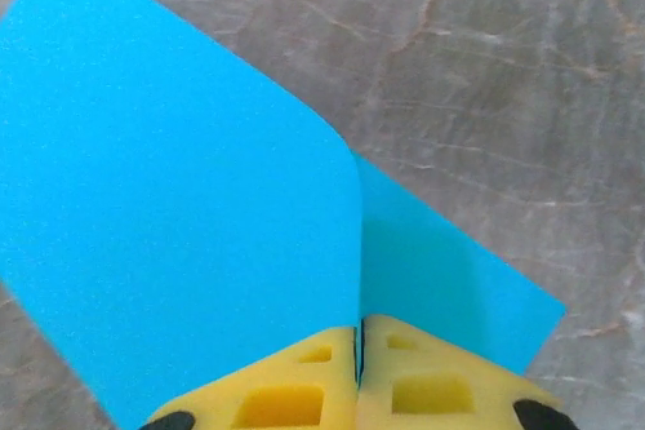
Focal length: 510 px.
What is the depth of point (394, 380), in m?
0.07
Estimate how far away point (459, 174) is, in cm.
14.1
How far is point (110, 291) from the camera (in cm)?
13.2
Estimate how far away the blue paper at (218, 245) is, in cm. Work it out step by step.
Real size ~ 9.4 cm
Edges: (99, 400), (318, 117)
Size in the image = sqrt((318 - 99)**2 + (400 - 117)**2) = 358 px
Distance = focal length * real size / size in the image = 510 * 9.4 / 358 = 13.4 cm
